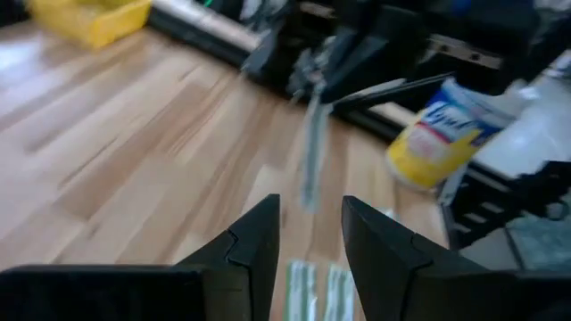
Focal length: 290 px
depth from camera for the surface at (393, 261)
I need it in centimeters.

6.6 cm

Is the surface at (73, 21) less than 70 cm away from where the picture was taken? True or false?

true

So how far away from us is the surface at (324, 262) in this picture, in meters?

0.344 m

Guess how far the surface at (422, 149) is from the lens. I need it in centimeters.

46.3 cm

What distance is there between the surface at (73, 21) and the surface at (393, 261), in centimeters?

53.0 cm

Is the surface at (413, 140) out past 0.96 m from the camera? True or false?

false

